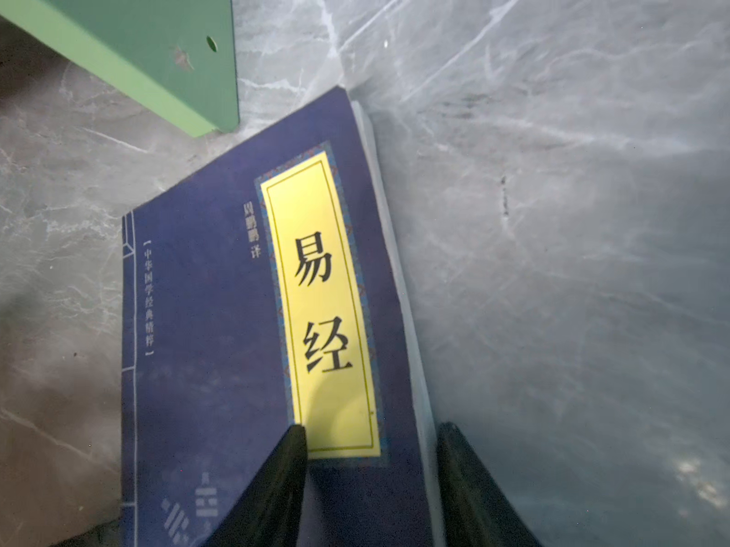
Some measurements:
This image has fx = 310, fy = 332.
How far from the camera would you say the spot at <659, 514> is?
Options: 47 millimetres | 79 millimetres | 132 millimetres | 219 millimetres
=> 79 millimetres
Compute the norm of the vector from the spot at <519, 155> to the spot at <123, 471>.
Options: 198 millimetres | 294 millimetres
=> 198 millimetres
Depth reading at the spot at <12, 294>?
Options: 193 millimetres | 88 millimetres
=> 193 millimetres
Depth estimate for the spot at <29, 169>, please.
Options: 133 millimetres | 87 millimetres | 203 millimetres | 57 millimetres
=> 203 millimetres
Is the spot at <123, 471> further away from the camera than the spot at <428, 347>?
Options: No | Yes
=> Yes
What's the distance to the spot at <581, 441> from the camera position?
Options: 138 millimetres | 86 millimetres | 54 millimetres | 222 millimetres
=> 86 millimetres
Let me know the depth of the spot at <519, 155>.
Options: 100 millimetres | 182 millimetres
=> 100 millimetres
